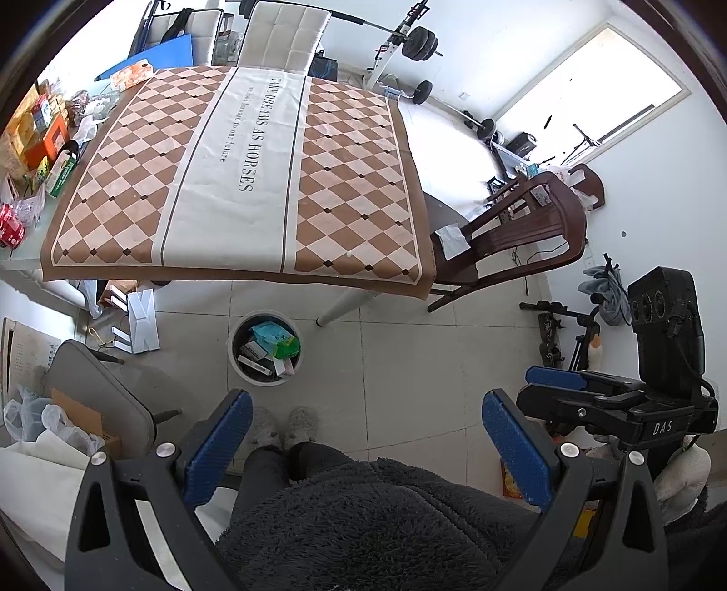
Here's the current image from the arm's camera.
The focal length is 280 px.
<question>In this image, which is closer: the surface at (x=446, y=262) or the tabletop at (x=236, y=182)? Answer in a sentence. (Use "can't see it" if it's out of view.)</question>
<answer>Pretty sure it's the tabletop at (x=236, y=182).</answer>
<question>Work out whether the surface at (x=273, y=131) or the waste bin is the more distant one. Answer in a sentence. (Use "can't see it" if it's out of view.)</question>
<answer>The waste bin is the more distant one.</answer>
